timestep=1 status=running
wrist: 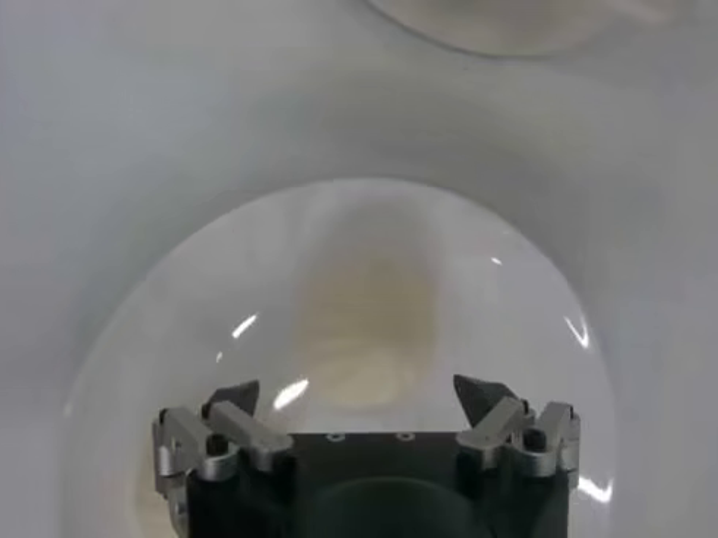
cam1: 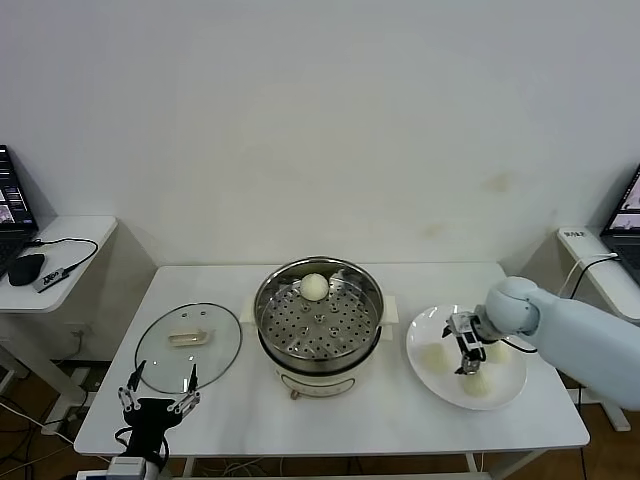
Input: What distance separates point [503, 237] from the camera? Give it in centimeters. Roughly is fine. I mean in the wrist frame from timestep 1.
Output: Approximately 28cm.
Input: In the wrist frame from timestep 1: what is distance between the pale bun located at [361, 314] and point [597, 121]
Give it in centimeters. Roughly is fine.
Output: Approximately 21cm.
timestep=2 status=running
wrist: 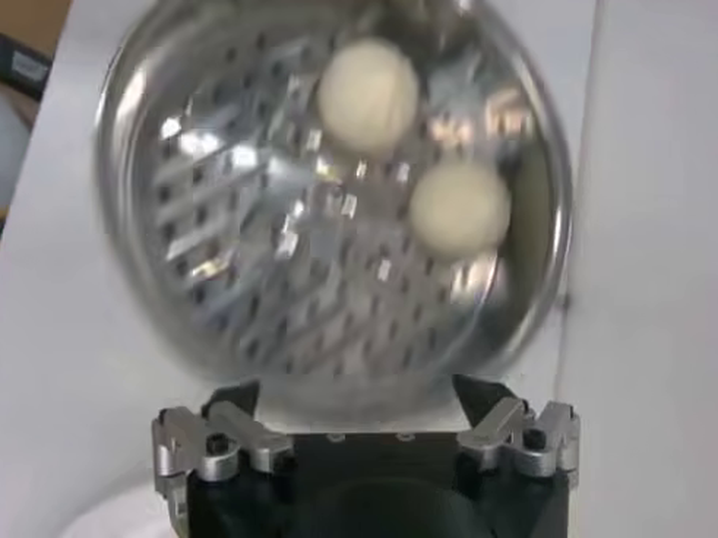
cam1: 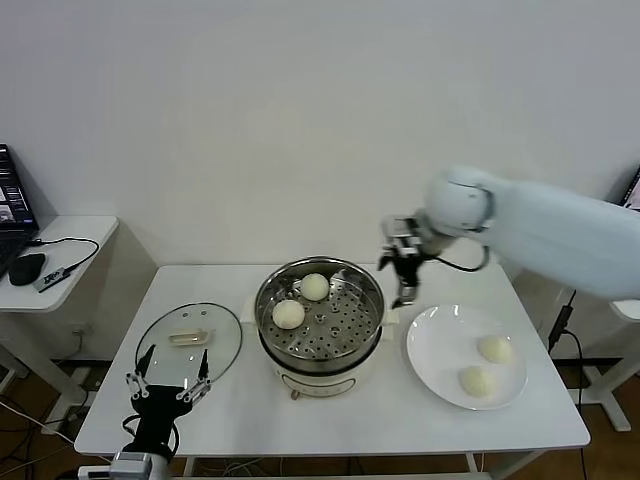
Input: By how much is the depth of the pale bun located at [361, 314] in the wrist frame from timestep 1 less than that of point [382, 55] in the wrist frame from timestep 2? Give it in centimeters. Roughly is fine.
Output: 5cm.
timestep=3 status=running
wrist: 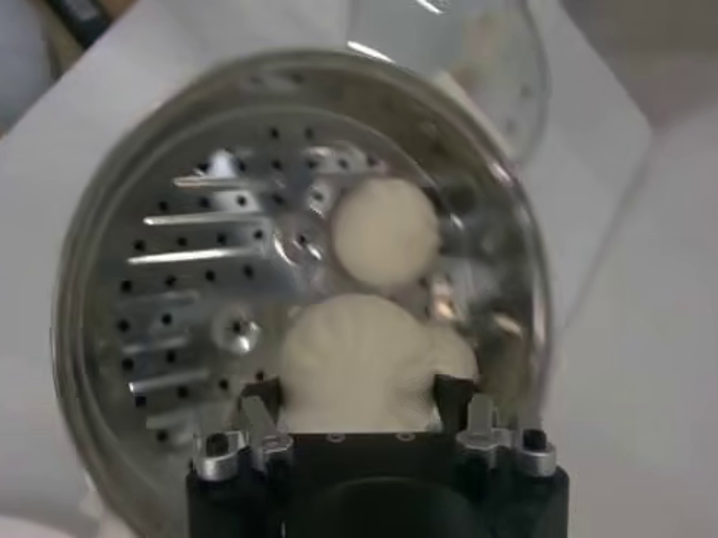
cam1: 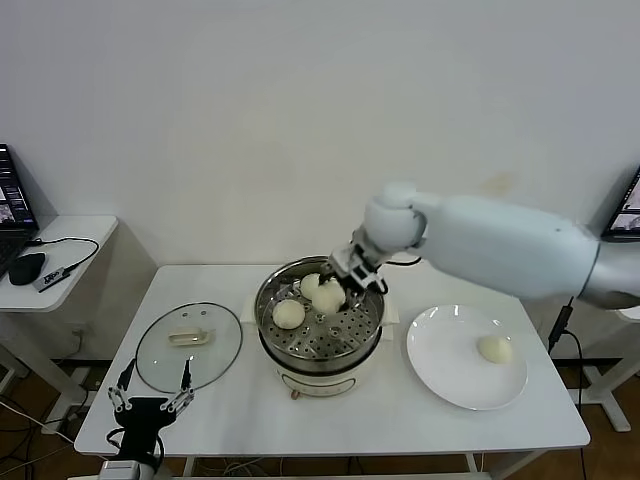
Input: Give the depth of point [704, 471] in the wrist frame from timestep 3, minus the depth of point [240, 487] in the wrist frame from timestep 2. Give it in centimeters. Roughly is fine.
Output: 28cm.
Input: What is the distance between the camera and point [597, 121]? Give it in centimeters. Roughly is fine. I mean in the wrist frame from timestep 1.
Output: Approximately 33cm.
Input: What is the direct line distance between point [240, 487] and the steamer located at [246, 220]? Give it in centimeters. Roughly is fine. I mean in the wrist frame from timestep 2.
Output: Approximately 21cm.
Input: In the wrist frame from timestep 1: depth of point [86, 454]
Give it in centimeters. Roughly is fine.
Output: Approximately 23cm.
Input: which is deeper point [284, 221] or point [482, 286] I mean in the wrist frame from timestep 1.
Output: Point [482, 286].
